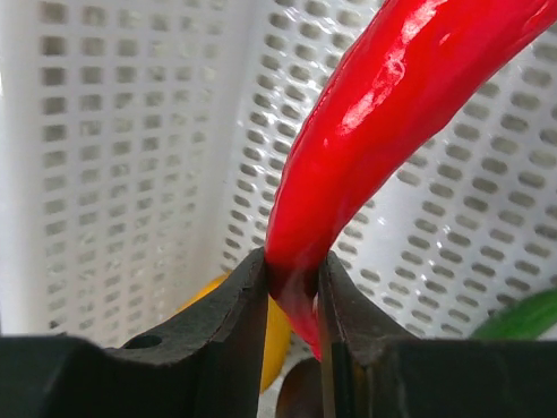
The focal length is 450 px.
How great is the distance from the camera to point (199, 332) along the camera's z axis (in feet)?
0.27

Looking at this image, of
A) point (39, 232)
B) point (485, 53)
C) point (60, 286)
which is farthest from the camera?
point (60, 286)

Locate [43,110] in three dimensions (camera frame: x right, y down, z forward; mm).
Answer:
(-82, -34, 160)

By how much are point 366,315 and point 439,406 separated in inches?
2.33

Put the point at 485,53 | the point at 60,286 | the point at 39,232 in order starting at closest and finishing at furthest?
the point at 485,53
the point at 39,232
the point at 60,286

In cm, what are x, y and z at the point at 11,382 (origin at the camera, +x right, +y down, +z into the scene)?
(-1.9, 1.3, 3.4)

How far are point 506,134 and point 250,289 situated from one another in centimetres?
13.0

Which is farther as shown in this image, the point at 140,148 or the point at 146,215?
the point at 146,215

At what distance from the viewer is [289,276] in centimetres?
12.9

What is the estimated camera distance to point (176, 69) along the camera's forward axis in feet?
0.63

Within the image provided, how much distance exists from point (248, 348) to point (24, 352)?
7.5 centimetres

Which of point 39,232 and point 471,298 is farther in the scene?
point 471,298

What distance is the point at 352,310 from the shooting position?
3.60 inches

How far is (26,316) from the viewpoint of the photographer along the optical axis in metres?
0.20

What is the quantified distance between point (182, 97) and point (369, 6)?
0.09 metres

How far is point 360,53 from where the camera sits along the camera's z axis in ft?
0.30

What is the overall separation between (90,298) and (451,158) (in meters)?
0.18

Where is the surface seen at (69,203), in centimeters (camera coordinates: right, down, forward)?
(-8.5, -0.2, 18.6)

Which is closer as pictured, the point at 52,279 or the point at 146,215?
the point at 52,279

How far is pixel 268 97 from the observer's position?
0.22 meters

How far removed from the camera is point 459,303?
0.21 meters

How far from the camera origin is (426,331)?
22.3cm

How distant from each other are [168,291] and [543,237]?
0.649 ft
